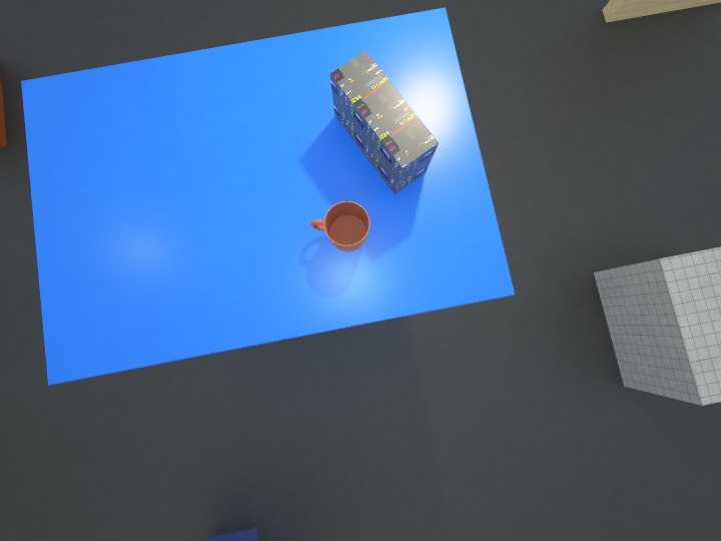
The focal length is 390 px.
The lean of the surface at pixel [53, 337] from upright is 90 deg.
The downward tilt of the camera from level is 83 deg.
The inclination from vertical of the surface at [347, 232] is 90 deg.
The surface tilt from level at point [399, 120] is 0 deg.
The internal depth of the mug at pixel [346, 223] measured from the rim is 8 cm.
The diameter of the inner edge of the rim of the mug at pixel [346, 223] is 8 cm.
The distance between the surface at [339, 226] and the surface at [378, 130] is 22 cm.
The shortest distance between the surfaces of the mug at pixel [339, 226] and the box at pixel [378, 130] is 9 cm.
